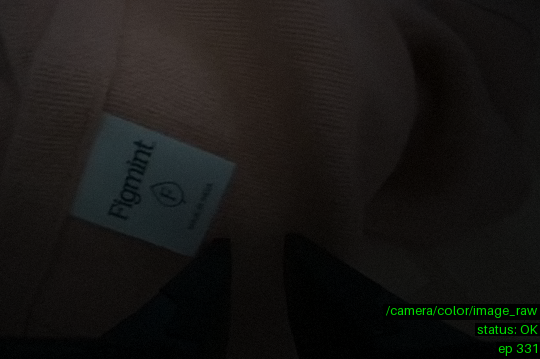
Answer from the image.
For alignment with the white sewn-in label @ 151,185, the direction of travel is left.
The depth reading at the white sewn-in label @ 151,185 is 104 mm.
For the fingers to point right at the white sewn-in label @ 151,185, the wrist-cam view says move up.
